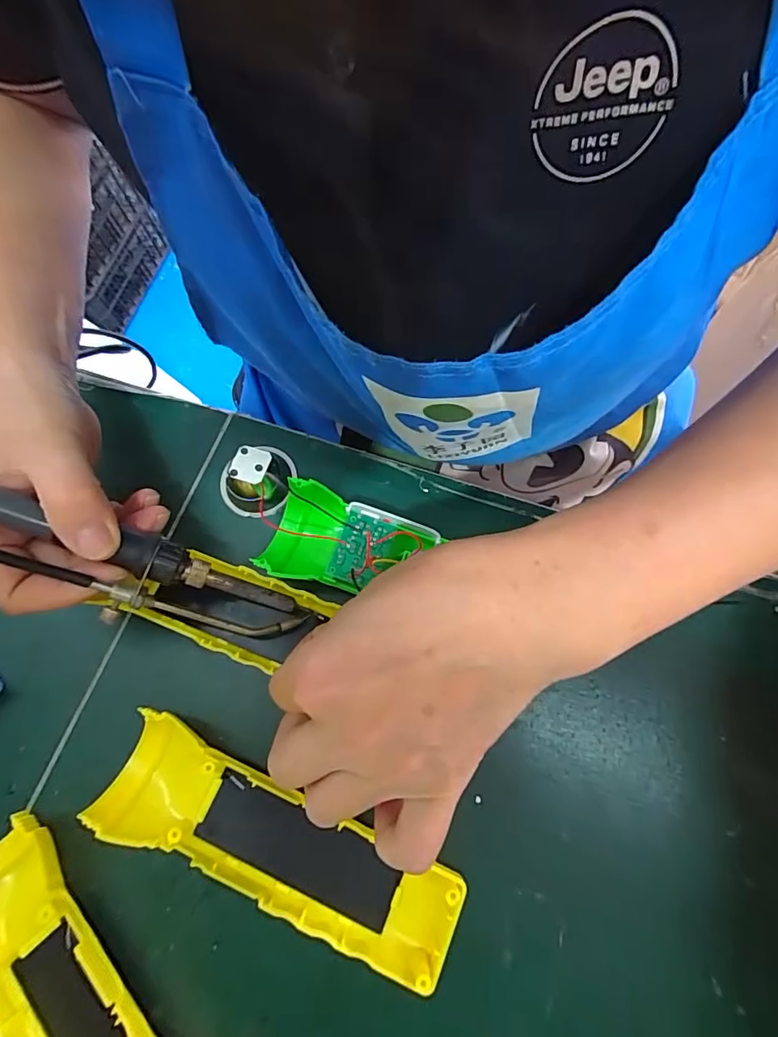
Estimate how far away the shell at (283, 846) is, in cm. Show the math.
Edge pixels: (120, 771), (453, 931)
Physical size ≈ 16.3 cm
Size in the image = √((453 - 120)² + (931 - 771)²) = 369 px
Focal length ≈ 480 px
Depth = focal length × physical size / size in the image = 480 × 16.3 / 369 = 21.2 cm
